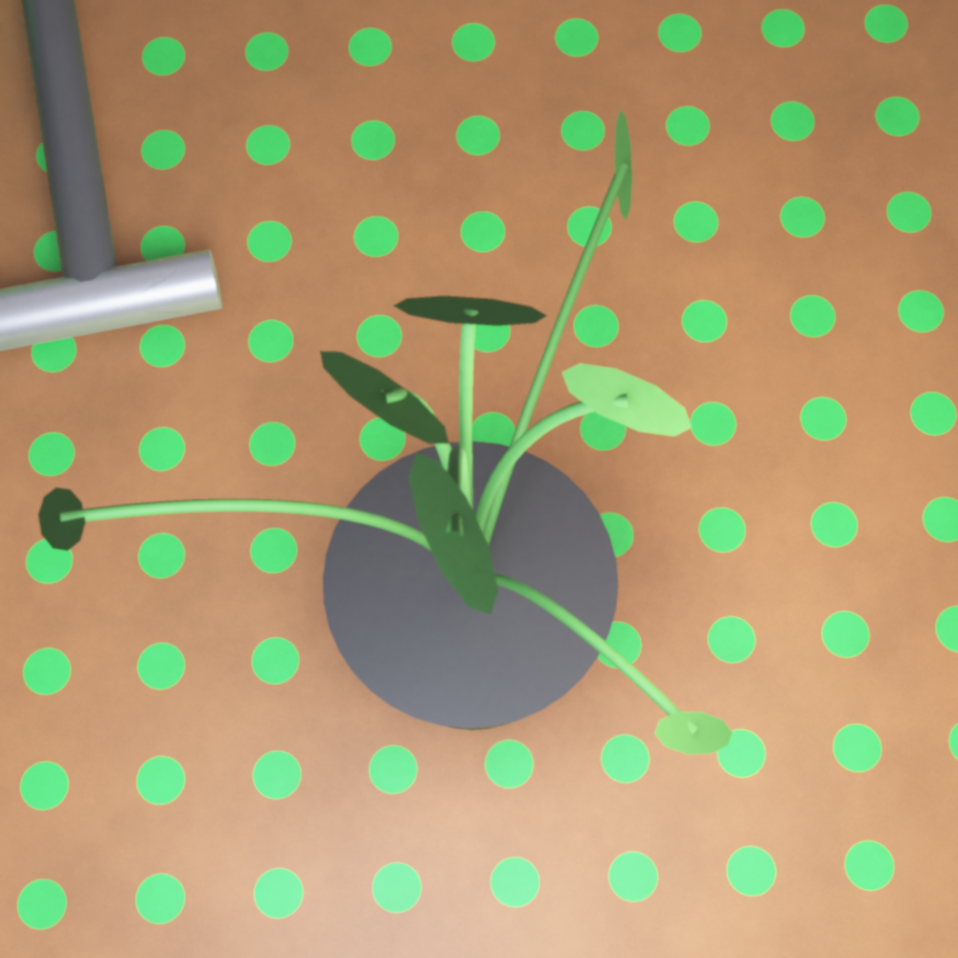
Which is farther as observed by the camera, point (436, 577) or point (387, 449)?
point (387, 449)

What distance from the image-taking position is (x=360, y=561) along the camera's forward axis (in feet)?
2.431

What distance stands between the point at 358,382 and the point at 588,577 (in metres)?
0.244

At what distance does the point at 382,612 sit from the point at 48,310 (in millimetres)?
231

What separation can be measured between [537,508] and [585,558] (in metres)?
0.027

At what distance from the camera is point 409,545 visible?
2.437ft

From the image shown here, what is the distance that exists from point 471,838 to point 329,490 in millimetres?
165

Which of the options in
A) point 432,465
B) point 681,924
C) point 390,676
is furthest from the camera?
point 681,924

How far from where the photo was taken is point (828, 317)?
877 mm

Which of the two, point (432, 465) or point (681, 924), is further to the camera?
point (681, 924)

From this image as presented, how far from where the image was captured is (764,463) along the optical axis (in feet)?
2.812

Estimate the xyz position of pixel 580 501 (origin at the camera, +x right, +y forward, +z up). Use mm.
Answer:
(39, 747, -9)

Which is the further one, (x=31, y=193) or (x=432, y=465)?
(x=31, y=193)

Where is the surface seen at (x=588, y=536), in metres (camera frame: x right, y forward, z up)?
(0.042, 0.743, -0.022)

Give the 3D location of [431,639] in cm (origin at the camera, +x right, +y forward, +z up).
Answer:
(-1.8, 73.2, -6.1)

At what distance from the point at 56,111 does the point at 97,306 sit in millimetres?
98

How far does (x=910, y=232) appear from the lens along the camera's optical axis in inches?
35.01

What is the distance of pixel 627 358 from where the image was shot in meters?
0.872

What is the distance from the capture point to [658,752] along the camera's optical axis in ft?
2.689

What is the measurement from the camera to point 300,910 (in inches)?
31.57

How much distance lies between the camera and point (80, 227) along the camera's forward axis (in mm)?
867

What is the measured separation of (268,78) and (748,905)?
0.437 m

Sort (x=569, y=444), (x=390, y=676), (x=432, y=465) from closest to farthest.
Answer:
(x=432, y=465) < (x=390, y=676) < (x=569, y=444)
